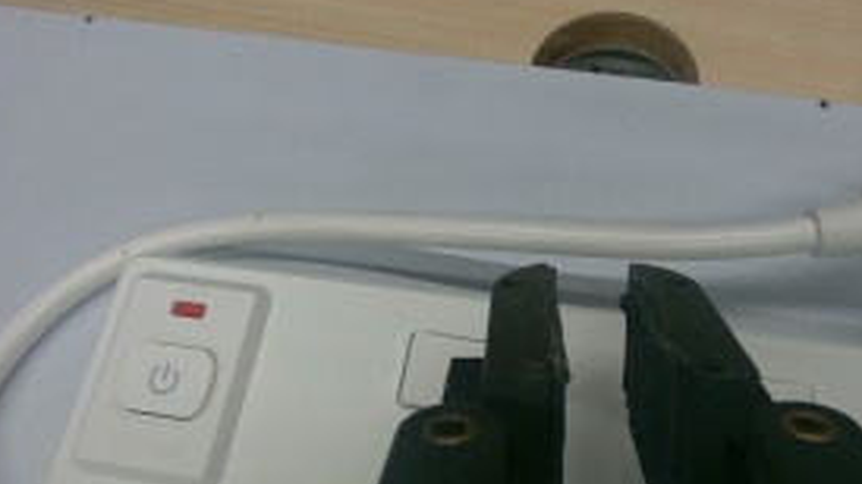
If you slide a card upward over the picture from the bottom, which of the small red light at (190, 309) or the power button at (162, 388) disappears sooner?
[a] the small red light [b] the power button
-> [b] the power button
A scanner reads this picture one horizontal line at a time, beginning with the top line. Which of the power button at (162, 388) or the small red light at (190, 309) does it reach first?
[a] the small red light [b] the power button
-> [a] the small red light
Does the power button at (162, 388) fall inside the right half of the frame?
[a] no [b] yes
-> [a] no
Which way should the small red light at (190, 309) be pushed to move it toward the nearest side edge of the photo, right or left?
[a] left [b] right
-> [a] left
